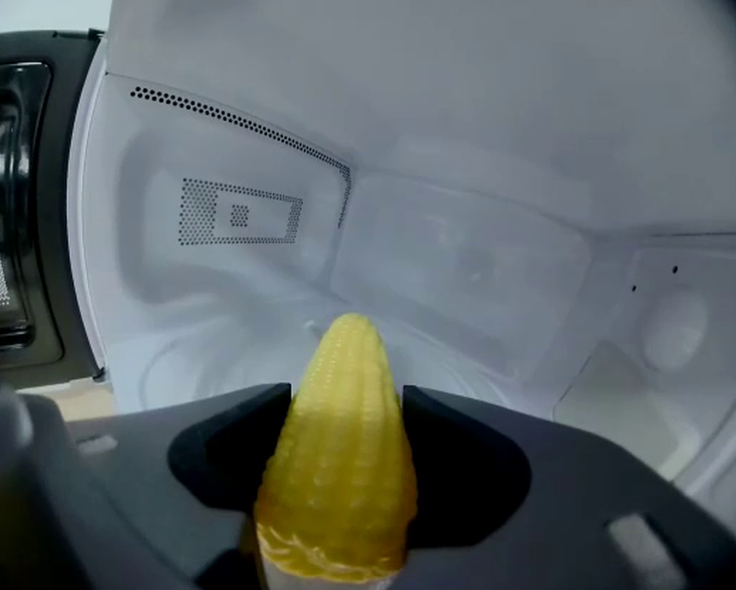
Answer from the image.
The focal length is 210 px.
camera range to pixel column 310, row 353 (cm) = 18.0
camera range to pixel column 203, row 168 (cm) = 12.2
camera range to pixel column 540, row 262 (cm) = 18.3
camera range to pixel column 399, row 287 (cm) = 26.6
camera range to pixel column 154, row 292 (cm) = 11.9
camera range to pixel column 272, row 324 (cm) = 19.6
